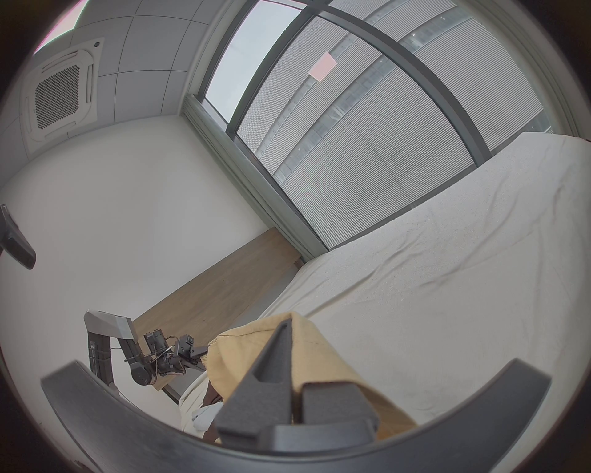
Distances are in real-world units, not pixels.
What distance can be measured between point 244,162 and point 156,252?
1.05m

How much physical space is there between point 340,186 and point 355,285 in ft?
2.75

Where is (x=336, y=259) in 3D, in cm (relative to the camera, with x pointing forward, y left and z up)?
(103.7, -27.9, -14.8)

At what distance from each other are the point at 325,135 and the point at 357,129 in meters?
0.25

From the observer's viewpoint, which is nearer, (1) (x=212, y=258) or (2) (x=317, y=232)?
(1) (x=212, y=258)

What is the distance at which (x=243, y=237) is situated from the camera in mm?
1380

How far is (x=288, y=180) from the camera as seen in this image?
1423mm

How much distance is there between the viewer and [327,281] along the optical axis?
826mm

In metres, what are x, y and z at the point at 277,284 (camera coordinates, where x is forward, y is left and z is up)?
(1.304, 0.144, -0.398)

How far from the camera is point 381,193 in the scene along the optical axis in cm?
103.6

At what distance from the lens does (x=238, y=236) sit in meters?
1.35

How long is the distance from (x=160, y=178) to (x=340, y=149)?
60.30 inches

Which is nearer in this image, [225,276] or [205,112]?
[225,276]

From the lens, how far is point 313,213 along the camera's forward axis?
55.77 inches

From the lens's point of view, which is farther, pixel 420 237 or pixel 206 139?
pixel 206 139

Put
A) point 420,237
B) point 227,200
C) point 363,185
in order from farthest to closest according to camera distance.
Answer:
point 227,200 → point 363,185 → point 420,237

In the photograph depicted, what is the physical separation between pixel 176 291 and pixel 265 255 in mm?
727

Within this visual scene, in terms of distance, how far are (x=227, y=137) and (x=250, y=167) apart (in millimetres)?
434

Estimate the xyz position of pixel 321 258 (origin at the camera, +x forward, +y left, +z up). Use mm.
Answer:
(1296, -221, -173)

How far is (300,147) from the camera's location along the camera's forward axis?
122.1cm

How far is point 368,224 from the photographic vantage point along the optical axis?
1.18 meters

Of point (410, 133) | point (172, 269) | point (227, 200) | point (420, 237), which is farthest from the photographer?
point (227, 200)

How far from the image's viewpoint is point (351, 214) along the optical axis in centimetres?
122.9
